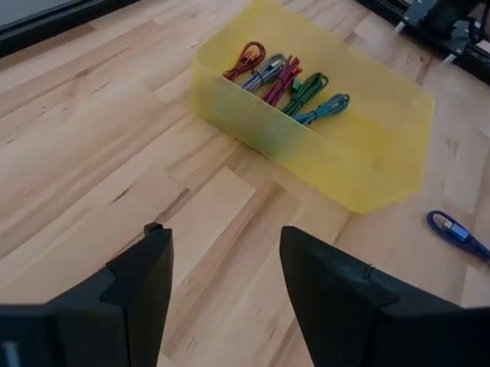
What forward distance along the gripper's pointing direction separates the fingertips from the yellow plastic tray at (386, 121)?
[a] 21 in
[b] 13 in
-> b
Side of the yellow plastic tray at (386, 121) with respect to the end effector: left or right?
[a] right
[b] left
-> a
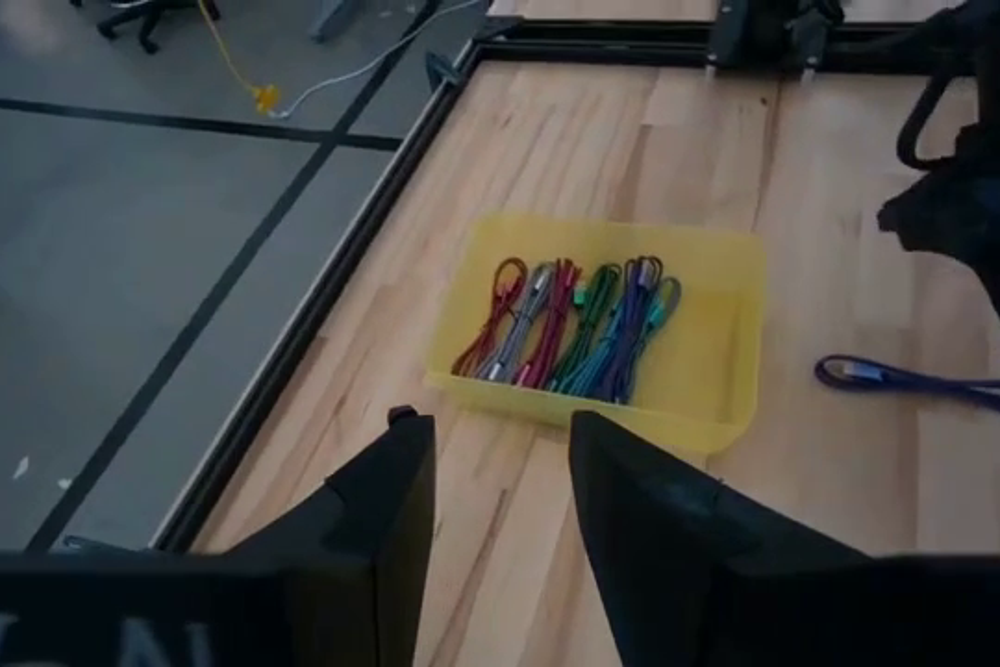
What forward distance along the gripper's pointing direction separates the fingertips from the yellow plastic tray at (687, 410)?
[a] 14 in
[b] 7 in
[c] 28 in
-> a
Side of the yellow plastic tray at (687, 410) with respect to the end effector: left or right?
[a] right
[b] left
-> a
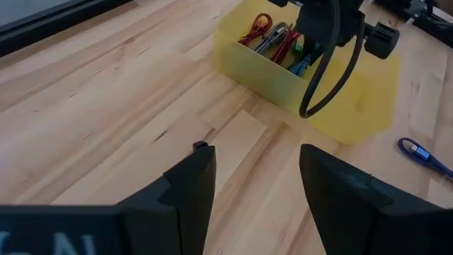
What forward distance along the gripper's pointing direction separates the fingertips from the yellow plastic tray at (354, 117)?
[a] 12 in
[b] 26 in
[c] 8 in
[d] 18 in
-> c
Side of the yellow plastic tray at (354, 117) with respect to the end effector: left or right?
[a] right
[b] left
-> a
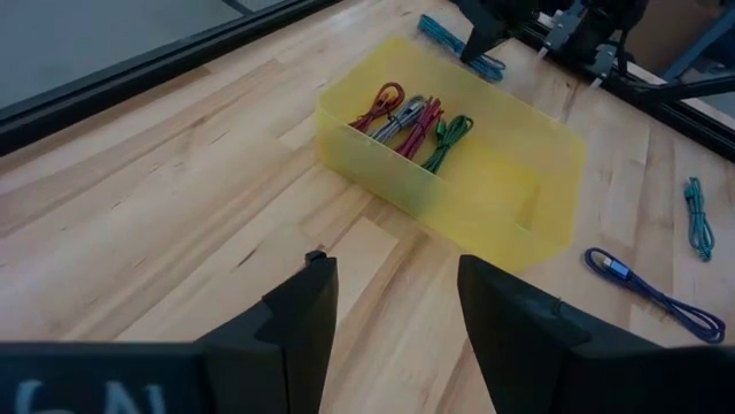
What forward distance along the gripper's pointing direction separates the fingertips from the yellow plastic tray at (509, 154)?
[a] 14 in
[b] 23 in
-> a
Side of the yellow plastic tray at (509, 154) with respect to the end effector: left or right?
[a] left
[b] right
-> b
